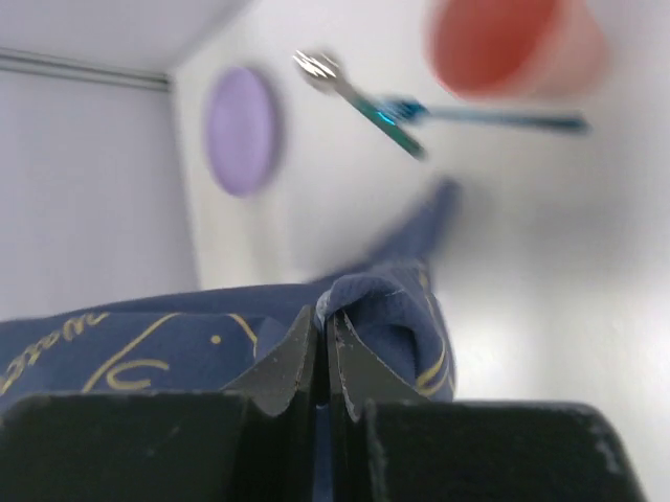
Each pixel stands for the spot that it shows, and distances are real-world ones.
Query: How much distance lies between the spot at pixel <165, 134> and the spot at pixel <501, 275>, point to point? Round it. Tell me briefly.
Result: Looks like 72 cm.
Query: Does the spot at pixel <501, 275> or the spot at pixel <2, 160> sit farther from the camera? Tell me briefly.
Result: The spot at pixel <2, 160> is the more distant one.
Query: Tell me how far into the scene the spot at pixel <510, 297> sits, measured from the camera. Round it. Tell me briefly.
Result: Approximately 37 cm.
Query: Determine whether the spot at pixel <199, 167> or the spot at pixel <364, 64> is closer to the camera. Tell me briefly.
Result: The spot at pixel <364, 64> is closer to the camera.
Query: So how far is the spot at pixel <124, 419> from the spot at pixel <510, 297>? Round it. Tell me briefly.
Result: Somewhere around 38 cm.
